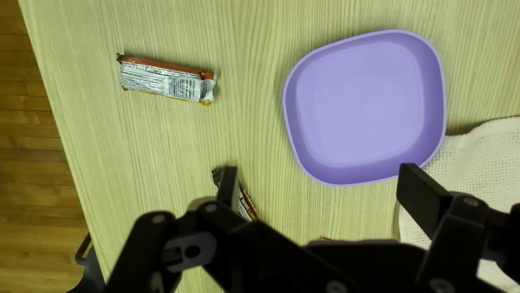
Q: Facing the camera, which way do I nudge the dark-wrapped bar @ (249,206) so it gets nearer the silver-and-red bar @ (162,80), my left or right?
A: Right
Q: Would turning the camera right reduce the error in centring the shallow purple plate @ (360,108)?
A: Yes
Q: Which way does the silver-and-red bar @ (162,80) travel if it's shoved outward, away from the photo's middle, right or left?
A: Left
